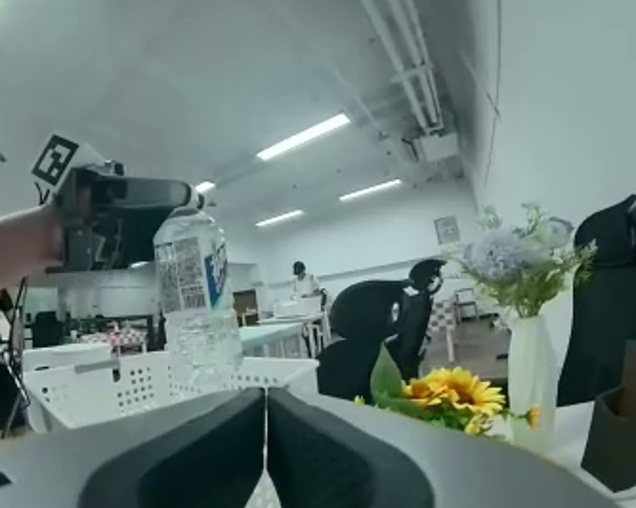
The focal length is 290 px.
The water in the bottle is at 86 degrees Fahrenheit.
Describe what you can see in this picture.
A hand-held gripper holds a clear plastic bottle by its top near a white basket, with flowers, black chairs and a person in a bright room beyond.
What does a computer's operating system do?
It manages the computer's hardware and lets other programs run.
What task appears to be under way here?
A bottle is being moved into or out of a white basket.
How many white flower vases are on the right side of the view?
One vase
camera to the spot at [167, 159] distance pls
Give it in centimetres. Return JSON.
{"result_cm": 437}
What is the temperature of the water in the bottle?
86 degrees Fahrenheit
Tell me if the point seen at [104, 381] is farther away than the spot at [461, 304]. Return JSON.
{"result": false}
